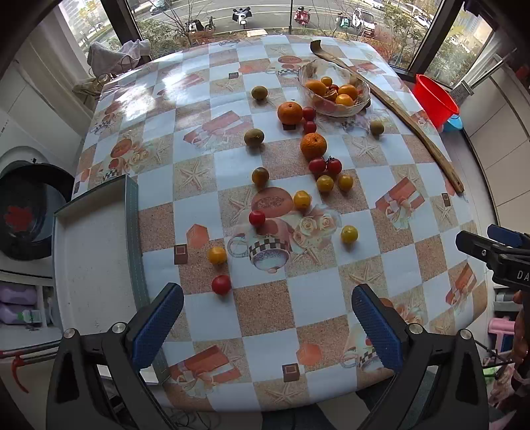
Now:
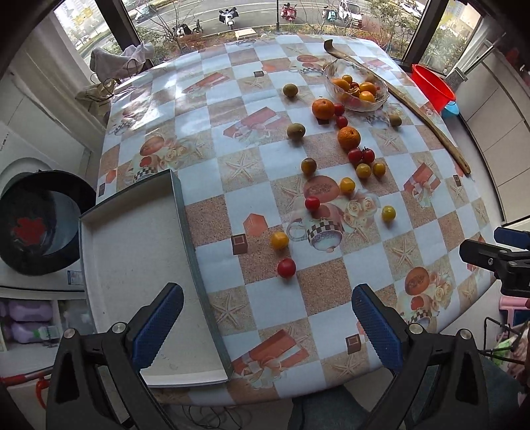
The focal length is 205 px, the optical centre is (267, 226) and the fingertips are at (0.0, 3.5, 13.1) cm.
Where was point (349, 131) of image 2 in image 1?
[312, 138]
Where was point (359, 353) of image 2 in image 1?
[297, 383]
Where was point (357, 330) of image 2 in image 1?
[296, 359]
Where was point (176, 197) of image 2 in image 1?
[126, 203]
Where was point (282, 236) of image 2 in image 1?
[219, 251]
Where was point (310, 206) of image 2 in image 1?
[255, 221]
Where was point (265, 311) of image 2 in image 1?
[200, 325]
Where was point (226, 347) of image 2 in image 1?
[164, 353]
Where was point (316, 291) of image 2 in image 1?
[253, 312]
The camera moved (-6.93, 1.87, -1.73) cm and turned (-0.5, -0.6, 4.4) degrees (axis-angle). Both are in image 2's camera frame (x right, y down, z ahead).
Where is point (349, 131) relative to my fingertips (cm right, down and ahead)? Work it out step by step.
In image 1: (312, 138)
Lens distortion: too large to triangulate
Estimated depth: about 26.5 cm
Right of the camera: about 12.3 cm
Down from the camera: about -14.1 cm
From the fingertips = (right, down, depth) - fingertips = (12.3, -14.1, 26.5) - (0.0, 3.5, 13.1) = (12.3, -17.6, 13.4) cm
If I closed now, would that point be between the fingertips? no
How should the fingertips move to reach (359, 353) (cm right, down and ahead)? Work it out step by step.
In image 1: (297, 383)
Lens distortion: too large to triangulate
Estimated depth: about 21.6 cm
Right of the camera: about 12.5 cm
Down from the camera: about 17.2 cm
From the fingertips = (right, down, depth) - fingertips = (12.5, 17.2, 21.6) - (0.0, 3.5, 13.1) = (12.5, 13.7, 8.5) cm
If I closed now, would that point be between the fingertips? no
